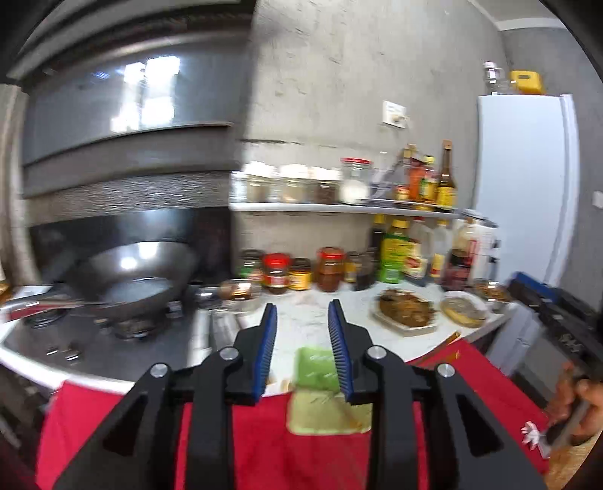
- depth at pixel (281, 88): 55.6 cm.
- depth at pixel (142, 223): 58.6 cm.
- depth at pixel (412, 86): 63.6 cm.
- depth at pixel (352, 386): 6.6 cm.
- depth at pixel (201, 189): 60.8 cm.
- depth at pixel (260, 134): 59.8 cm.
